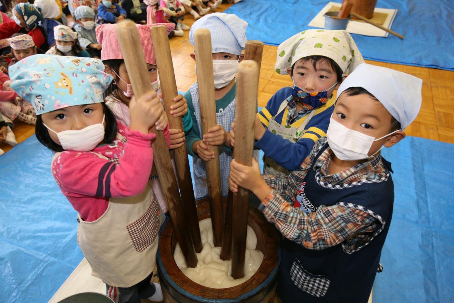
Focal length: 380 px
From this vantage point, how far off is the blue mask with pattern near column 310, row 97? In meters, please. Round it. 1.08 m
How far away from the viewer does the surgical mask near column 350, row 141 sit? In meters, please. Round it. 0.85 m
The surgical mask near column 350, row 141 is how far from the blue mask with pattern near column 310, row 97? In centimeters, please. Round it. 27 cm
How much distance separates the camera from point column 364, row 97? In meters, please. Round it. 0.82 m
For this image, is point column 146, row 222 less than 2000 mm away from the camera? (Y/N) Y
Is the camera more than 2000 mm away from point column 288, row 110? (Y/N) N
